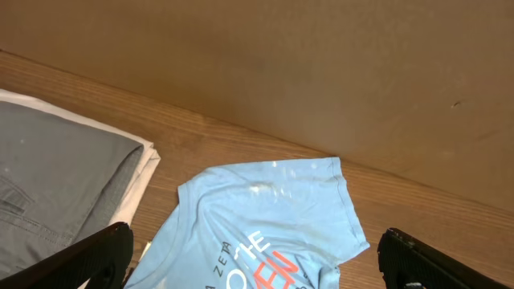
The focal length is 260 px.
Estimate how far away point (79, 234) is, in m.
0.330
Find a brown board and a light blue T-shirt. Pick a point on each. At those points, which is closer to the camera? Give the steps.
Brown board: at (370, 79), depth ≈ 34.9 cm
Light blue T-shirt: at (261, 229), depth ≈ 44.9 cm
Depths: 34.9 < 44.9
Closer to the camera: brown board
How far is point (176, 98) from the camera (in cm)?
48.8
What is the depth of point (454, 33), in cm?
26.9
